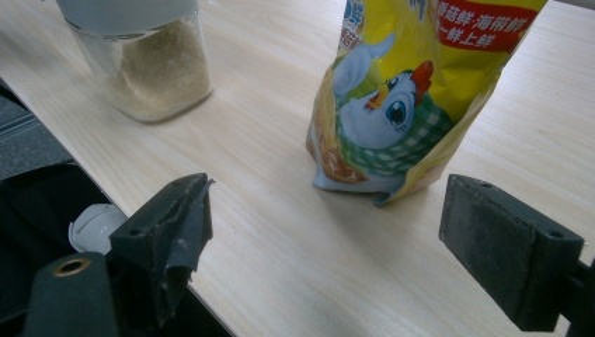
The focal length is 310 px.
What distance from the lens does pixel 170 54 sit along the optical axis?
0.203m

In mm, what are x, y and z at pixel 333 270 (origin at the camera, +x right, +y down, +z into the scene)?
(19, 53, 159)

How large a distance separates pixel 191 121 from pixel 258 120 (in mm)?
51

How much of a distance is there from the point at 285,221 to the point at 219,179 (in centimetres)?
5.3

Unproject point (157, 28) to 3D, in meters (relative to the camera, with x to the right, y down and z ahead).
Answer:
(-0.084, -0.085, 0.183)

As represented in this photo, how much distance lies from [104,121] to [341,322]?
221mm

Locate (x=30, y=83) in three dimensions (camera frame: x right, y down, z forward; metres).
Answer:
(-0.234, -0.075, 0.265)

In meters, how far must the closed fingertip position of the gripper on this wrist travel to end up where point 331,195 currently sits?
0.079

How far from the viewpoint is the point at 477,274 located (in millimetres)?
84

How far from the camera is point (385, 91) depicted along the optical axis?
12.7cm

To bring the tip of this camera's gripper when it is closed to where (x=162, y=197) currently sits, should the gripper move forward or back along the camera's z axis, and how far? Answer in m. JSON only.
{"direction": "back", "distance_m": 0.031}

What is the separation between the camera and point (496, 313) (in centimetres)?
14.7

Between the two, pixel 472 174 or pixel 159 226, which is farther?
pixel 472 174

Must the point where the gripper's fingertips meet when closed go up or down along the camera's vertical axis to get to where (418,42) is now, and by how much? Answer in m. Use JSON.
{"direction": "up", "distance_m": 0.056}

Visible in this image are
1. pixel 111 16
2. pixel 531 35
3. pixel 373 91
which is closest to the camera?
pixel 373 91

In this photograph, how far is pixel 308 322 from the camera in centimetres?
14.1

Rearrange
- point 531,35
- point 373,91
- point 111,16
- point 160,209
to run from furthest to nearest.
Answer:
point 531,35 > point 111,16 > point 373,91 > point 160,209

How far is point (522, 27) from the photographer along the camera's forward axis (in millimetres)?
83

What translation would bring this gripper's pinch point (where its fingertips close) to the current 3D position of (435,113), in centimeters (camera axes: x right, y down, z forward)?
(4.1, -2.8, -0.4)

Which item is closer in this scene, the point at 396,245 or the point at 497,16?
the point at 497,16

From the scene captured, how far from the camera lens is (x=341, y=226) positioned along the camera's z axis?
17.6 centimetres

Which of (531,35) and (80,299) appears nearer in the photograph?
(80,299)

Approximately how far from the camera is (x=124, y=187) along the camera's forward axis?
7.50 inches

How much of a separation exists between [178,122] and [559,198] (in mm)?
266

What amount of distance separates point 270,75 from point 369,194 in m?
0.150

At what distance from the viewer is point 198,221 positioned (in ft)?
0.294

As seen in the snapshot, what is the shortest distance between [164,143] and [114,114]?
0.197 feet
